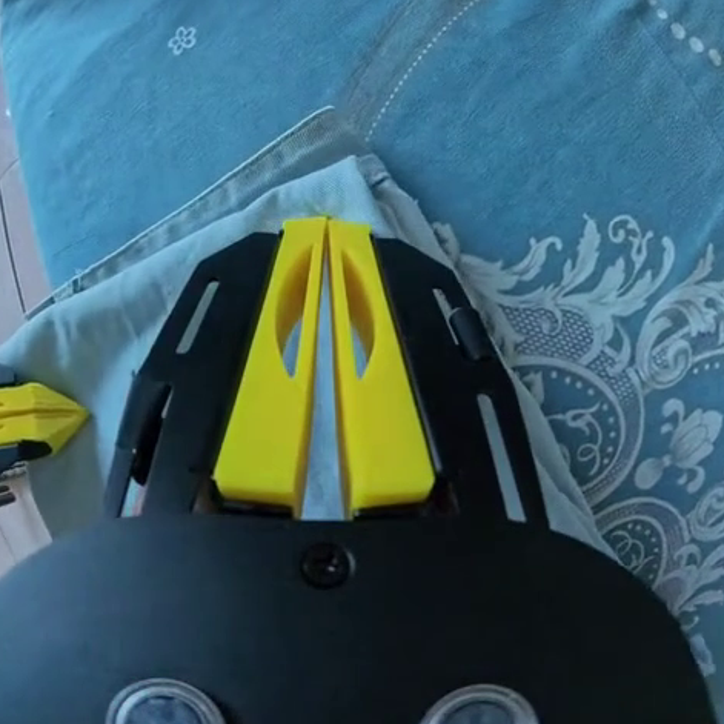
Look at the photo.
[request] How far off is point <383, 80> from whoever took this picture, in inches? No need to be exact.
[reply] 10 in
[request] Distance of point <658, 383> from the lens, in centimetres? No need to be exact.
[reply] 25 cm
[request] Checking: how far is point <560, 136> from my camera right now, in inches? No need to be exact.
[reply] 9 in
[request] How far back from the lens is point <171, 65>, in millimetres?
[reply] 266 mm
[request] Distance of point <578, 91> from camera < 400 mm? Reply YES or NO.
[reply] YES
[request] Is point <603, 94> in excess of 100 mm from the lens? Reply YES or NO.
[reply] YES
